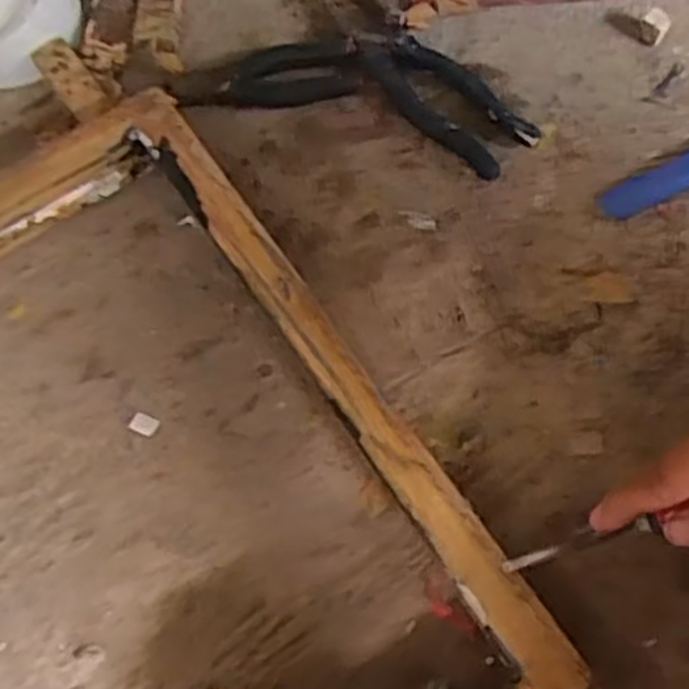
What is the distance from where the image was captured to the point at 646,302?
1.704 ft

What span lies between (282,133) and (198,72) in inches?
2.84

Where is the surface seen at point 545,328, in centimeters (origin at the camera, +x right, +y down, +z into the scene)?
(12.8, -1.0, 52.5)

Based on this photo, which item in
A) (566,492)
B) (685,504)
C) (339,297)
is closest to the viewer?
(685,504)

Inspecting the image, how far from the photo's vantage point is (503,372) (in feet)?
1.700

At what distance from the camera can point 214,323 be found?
541 mm

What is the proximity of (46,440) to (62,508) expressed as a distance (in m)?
0.044

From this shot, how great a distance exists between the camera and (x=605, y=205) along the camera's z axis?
0.549 meters

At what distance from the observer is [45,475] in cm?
50.9

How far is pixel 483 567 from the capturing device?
436mm

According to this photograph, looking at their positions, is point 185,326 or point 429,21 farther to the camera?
point 429,21

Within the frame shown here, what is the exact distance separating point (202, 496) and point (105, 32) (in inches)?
13.74

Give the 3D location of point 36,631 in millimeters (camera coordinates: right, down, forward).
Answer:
(-174, 162, 474)

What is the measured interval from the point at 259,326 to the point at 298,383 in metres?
0.047

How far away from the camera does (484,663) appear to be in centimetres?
45.8

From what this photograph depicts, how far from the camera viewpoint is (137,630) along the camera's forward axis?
0.471 metres

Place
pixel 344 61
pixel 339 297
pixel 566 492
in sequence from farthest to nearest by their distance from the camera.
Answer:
1. pixel 344 61
2. pixel 339 297
3. pixel 566 492

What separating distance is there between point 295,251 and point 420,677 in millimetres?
274

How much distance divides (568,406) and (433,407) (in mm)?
83

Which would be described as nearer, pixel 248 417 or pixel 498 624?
pixel 498 624

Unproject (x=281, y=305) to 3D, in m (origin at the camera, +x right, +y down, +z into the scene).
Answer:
(-0.038, -0.024, 0.497)

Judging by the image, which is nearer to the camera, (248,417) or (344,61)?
(248,417)

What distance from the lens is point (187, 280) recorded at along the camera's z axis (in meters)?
0.554
